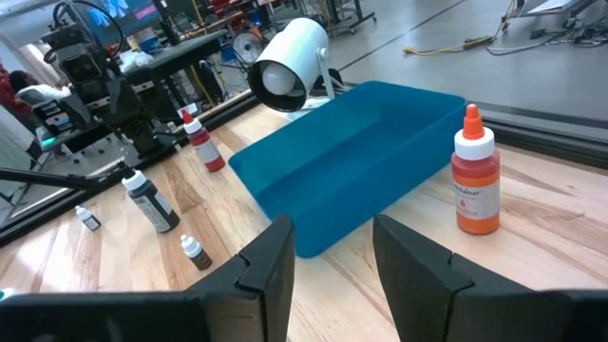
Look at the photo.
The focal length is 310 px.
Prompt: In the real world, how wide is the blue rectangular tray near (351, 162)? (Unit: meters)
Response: Measured across, the blue rectangular tray near (351, 162) comes to 0.264 meters.

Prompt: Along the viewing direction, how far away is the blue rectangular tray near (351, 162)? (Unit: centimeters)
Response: Along the camera's viewing axis, the blue rectangular tray near (351, 162) is 43.5 centimeters out.

